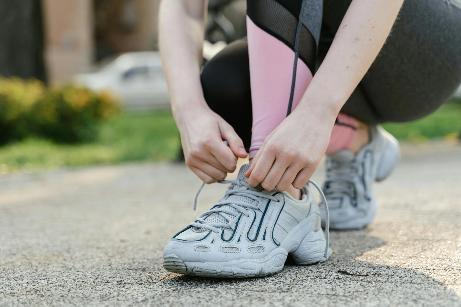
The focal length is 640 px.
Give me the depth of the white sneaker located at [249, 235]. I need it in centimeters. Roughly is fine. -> 91 centimeters, roughly.
